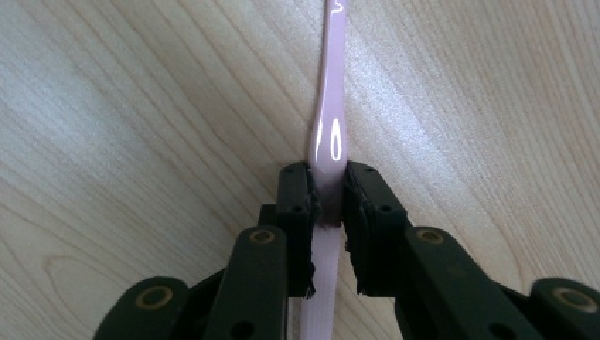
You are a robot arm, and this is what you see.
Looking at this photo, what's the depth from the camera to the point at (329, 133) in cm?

About 10.1 cm from the camera.

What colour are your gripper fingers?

Black

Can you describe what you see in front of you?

My two gripper fingers are closed around a long, slender, pale purple object with a glossy surface. It runs from the top of the view to the bottom, over a flat surface with a visible grain. Nothing else is on the surface in view.

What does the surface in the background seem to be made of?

It seems to be made of wood, or of a laminate that looks like wood.

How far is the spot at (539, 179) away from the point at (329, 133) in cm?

I'd say 8.3 cm.

